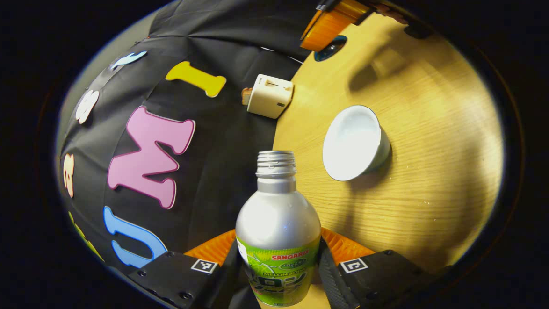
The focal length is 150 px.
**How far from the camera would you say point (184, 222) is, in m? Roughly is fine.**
Somewhere near 0.39 m.

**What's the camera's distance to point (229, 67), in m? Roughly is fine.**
That's 0.65 m.

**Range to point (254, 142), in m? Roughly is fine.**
0.62 m from the camera.

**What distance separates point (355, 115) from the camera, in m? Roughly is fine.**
Depth: 0.13 m.

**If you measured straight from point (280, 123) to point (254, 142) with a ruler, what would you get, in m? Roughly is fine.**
approx 0.15 m

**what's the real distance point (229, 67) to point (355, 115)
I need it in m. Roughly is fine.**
About 0.78 m apart.

